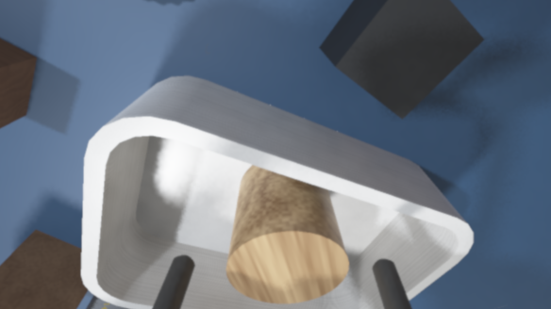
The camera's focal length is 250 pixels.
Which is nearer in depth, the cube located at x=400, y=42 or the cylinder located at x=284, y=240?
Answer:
cube
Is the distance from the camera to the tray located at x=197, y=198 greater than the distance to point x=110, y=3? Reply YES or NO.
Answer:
YES
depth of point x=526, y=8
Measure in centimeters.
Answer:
11.4
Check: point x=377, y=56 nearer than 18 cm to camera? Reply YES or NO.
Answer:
YES
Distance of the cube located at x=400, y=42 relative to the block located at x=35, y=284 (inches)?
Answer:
9.9
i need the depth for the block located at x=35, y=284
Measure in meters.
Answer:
0.171
